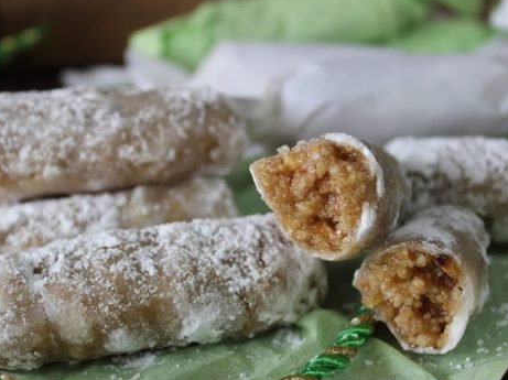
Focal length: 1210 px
the nut filling interior near column 316, row 192 depth estimate: 29 centimetres.
